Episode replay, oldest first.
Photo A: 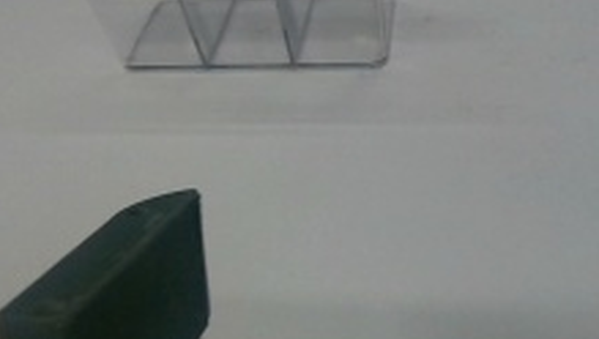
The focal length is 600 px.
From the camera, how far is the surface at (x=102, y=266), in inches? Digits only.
3
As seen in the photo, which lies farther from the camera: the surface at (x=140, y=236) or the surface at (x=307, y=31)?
surface at (x=307, y=31)
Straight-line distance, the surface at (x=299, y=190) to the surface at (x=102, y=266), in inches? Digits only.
6
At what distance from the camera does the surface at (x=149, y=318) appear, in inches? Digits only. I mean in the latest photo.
3
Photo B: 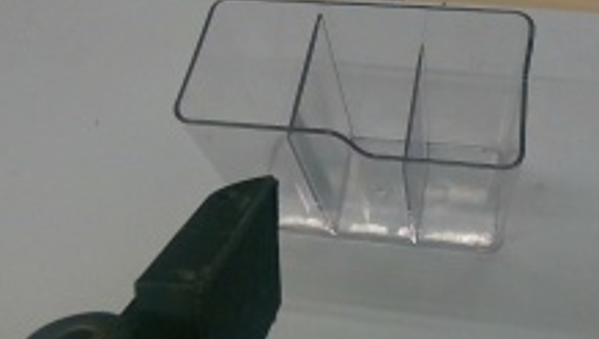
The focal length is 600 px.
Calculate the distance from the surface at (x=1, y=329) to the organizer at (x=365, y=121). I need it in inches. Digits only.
8
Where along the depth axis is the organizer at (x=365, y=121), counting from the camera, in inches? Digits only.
12
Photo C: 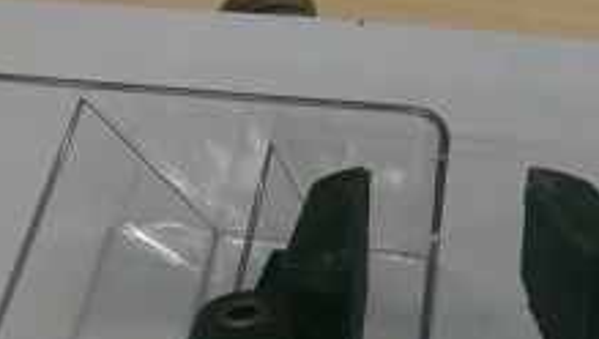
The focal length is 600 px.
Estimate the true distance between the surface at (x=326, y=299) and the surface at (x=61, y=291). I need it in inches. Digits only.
7
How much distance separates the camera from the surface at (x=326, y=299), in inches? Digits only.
3
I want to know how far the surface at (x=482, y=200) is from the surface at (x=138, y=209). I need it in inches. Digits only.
5
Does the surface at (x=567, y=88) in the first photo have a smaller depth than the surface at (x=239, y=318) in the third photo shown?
no
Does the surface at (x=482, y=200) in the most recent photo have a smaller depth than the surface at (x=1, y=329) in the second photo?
yes
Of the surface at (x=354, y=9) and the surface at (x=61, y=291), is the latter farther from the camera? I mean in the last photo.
no
